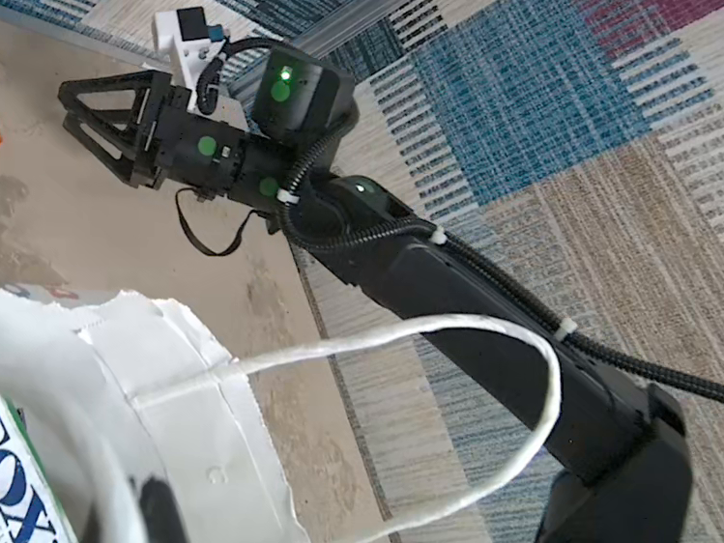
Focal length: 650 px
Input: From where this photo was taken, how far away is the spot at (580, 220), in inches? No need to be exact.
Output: about 34 in
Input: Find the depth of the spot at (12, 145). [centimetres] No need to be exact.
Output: about 53 cm
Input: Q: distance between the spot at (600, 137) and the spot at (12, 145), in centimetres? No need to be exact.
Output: about 66 cm
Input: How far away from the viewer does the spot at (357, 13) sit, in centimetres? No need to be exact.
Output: about 95 cm
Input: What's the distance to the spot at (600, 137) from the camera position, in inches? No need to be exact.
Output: about 34 in
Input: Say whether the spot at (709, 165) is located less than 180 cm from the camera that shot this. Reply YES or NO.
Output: YES
